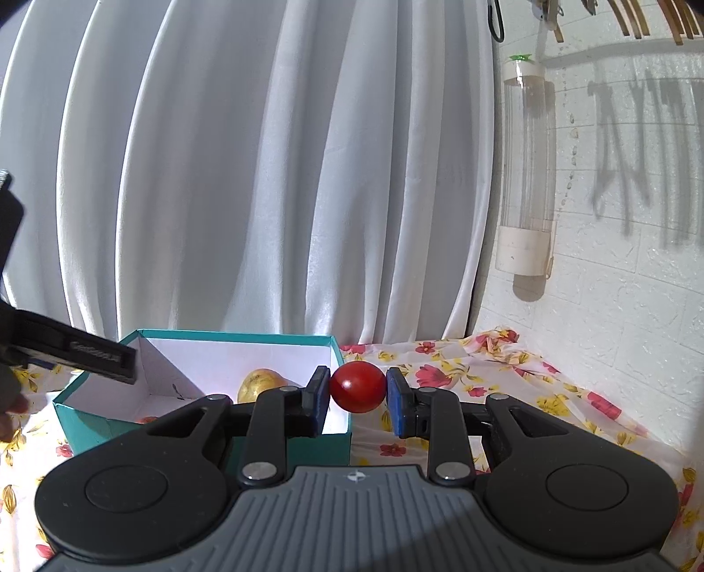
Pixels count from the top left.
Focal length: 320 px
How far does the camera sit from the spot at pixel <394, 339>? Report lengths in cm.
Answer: Around 67.4 cm.
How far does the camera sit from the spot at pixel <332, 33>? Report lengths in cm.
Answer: Around 45.4 cm.
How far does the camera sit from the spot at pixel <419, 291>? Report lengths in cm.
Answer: Around 65.9 cm.
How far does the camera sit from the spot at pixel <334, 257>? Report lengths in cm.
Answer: Around 56.9 cm.
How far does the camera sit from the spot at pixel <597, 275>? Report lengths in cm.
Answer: Around 43.1 cm.
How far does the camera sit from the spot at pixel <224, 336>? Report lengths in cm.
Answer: Around 40.8 cm.
